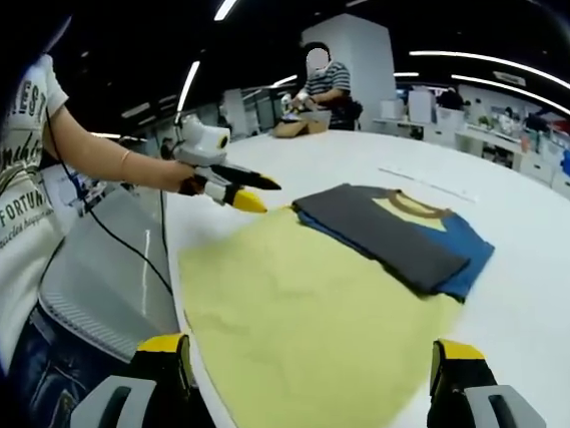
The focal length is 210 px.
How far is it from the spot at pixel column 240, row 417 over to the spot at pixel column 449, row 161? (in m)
About 0.864 m.
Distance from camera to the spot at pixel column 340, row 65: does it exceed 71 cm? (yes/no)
yes
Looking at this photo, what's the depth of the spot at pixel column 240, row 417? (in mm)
It's about 109 mm away.
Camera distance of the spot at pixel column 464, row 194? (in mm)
362 mm, roughly.
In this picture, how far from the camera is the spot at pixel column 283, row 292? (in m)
About 0.231 m.
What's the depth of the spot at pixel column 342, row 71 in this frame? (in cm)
I'd say 137.1 cm.
